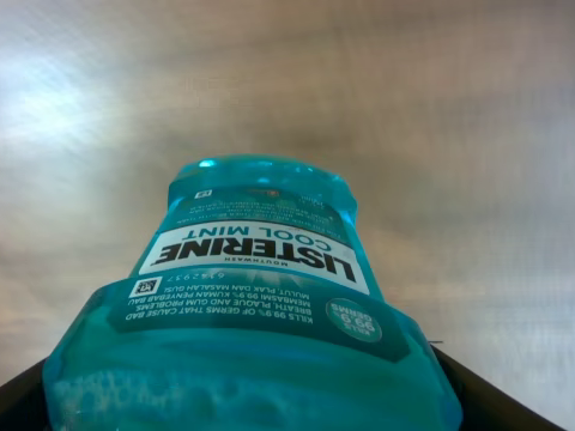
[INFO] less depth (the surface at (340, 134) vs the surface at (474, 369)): surface at (340, 134)
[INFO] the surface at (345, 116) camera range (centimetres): 20.7
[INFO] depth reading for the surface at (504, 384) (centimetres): 25.7
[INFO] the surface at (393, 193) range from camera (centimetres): 22.0
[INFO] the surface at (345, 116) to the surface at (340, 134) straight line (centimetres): 1.0
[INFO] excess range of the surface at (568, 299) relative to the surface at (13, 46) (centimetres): 4.0
